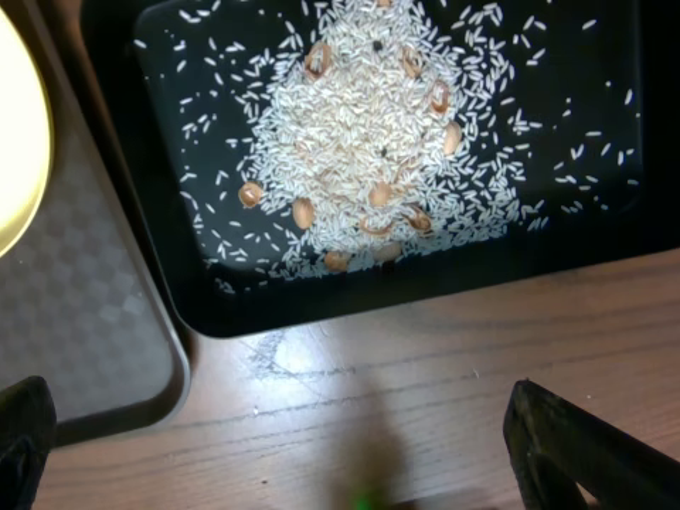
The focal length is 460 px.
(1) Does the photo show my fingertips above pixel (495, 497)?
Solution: Yes.
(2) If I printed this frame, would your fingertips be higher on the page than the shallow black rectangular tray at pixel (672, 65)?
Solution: No.
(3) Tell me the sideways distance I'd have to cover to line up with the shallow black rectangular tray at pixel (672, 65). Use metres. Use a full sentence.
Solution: The sideways correction needed to align the end effector with the shallow black rectangular tray at pixel (672, 65) is 0.188 metres to the right.
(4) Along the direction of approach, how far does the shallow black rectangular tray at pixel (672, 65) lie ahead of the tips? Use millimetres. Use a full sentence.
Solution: Looking down the gripper's axis, the fingertips are behind the shallow black rectangular tray at pixel (672, 65) by 163 millimetres.
